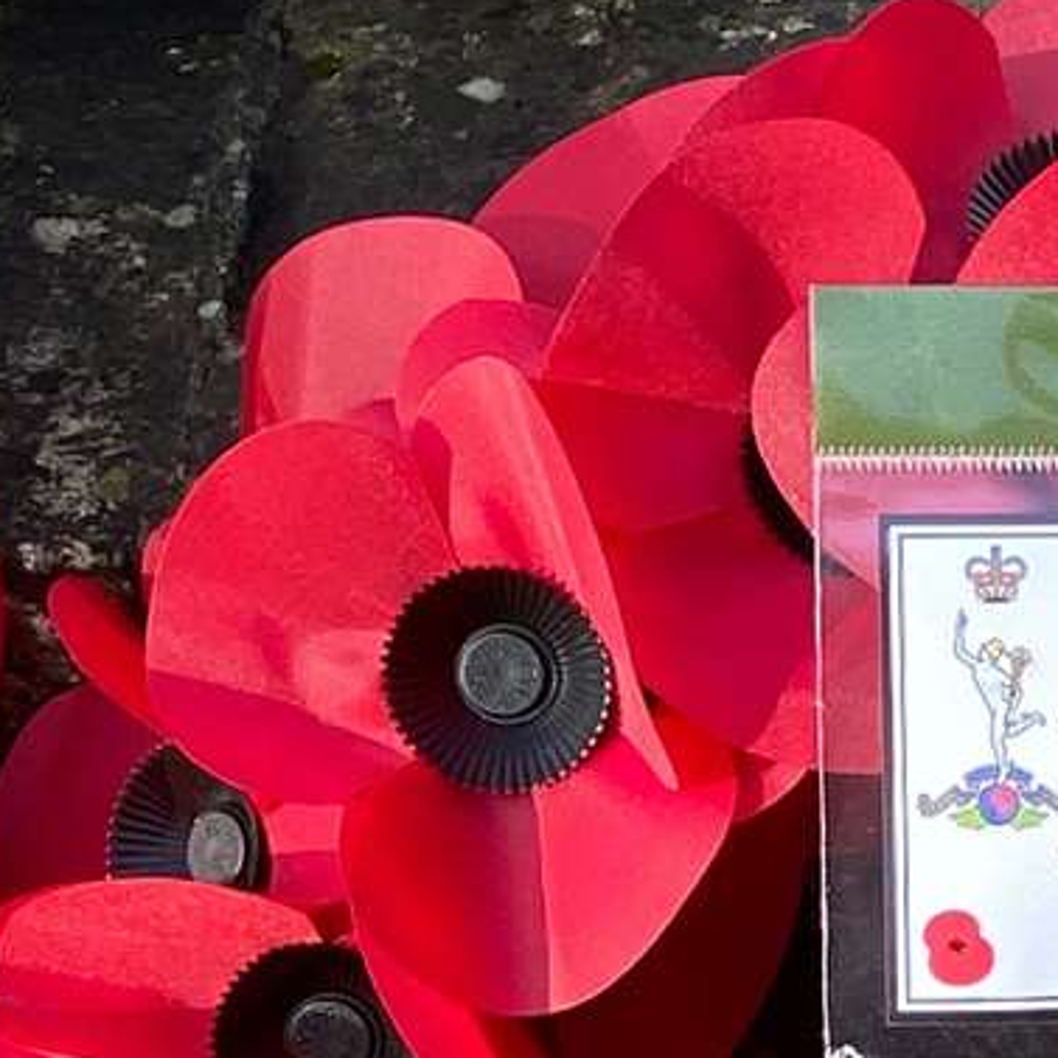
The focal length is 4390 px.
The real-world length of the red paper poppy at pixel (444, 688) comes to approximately 0.121 m.
